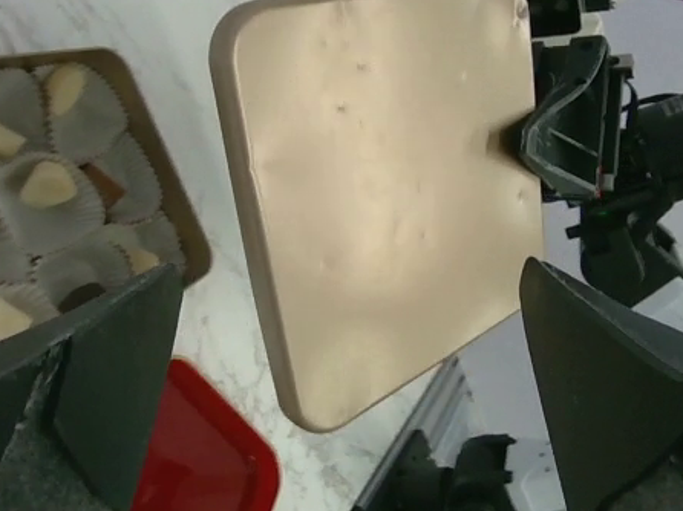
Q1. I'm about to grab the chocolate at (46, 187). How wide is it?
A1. about 33mm

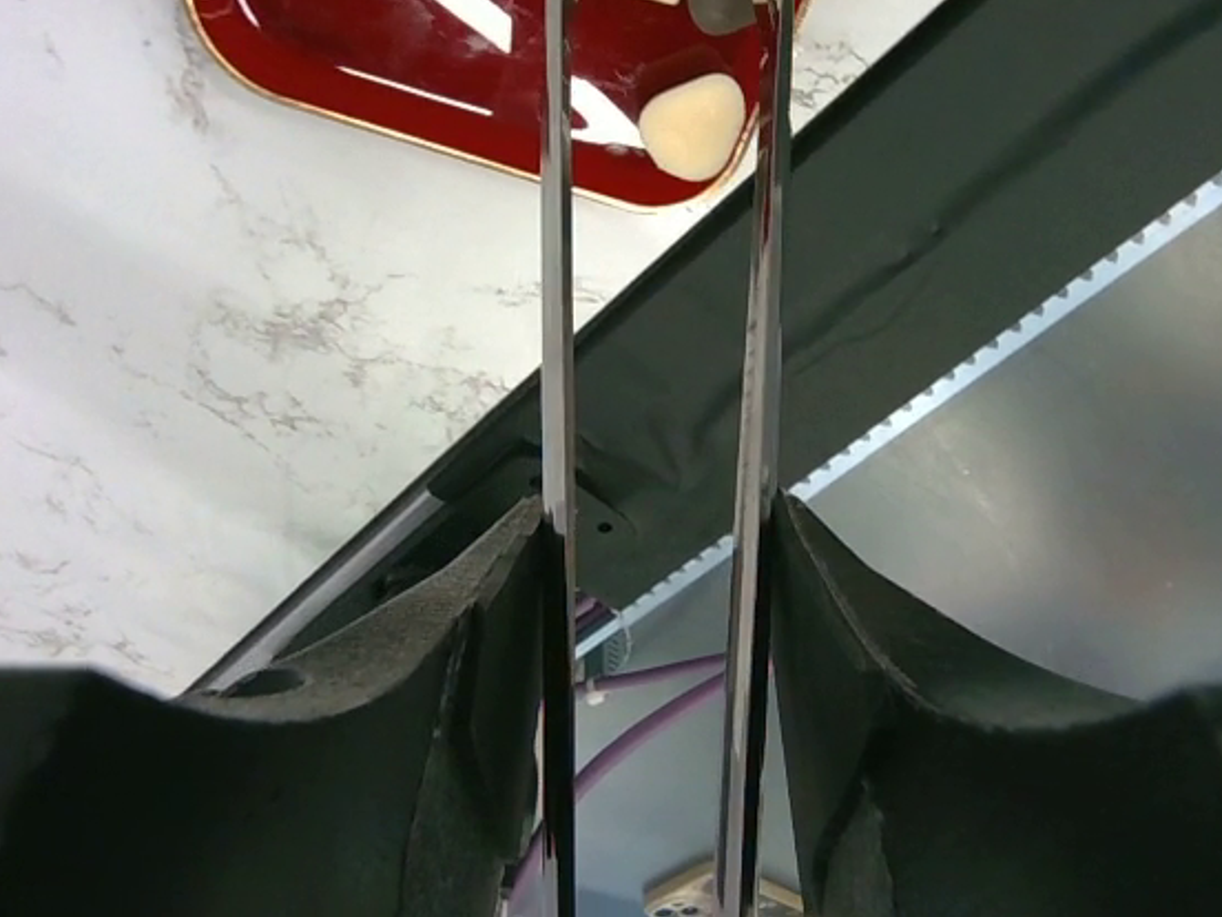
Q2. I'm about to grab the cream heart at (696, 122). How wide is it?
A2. about 32mm

